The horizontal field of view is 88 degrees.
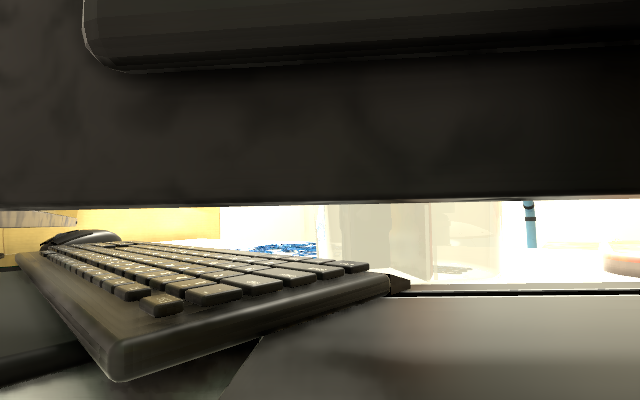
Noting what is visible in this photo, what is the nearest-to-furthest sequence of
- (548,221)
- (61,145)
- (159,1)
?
(159,1)
(61,145)
(548,221)

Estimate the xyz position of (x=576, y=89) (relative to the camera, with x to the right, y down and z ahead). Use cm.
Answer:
(8.2, -3.5, 10.7)

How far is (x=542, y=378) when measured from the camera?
8.4 centimetres

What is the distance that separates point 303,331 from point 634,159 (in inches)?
4.81

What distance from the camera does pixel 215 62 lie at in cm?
10.9

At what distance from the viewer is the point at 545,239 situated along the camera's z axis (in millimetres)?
2199

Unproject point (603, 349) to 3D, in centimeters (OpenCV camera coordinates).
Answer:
(8.5, 4.5, 10.0)

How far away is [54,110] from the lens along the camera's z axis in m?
0.124

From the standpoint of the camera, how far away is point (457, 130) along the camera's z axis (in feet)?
0.360

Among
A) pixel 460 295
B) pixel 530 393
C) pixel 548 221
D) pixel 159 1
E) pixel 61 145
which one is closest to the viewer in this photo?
pixel 530 393

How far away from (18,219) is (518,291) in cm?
36.6

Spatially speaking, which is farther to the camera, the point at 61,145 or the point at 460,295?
the point at 460,295

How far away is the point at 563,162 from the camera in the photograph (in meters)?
0.106

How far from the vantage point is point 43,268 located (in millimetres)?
238

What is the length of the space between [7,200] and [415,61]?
0.154 meters

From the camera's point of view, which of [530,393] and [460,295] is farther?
[460,295]

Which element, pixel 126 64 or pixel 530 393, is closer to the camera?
pixel 530 393

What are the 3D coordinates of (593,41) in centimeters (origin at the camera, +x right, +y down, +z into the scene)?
(8.1, -4.7, 9.9)

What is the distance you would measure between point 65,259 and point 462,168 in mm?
271

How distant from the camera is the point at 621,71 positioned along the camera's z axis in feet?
0.349

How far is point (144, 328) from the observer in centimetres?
9.7

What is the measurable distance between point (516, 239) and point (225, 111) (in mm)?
2604

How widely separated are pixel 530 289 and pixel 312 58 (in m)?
0.163
